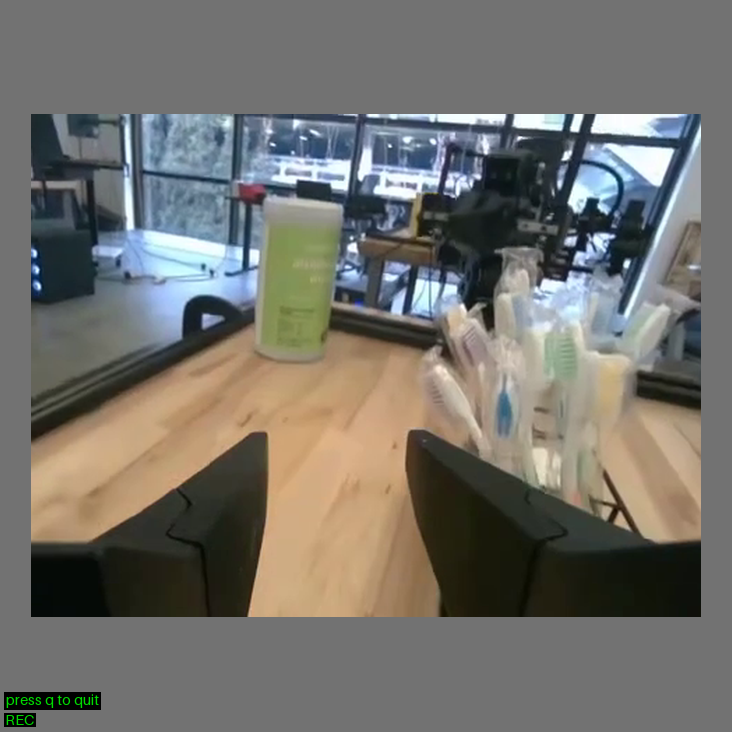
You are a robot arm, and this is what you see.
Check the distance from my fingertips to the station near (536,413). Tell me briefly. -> My estimate: 6.4 in.
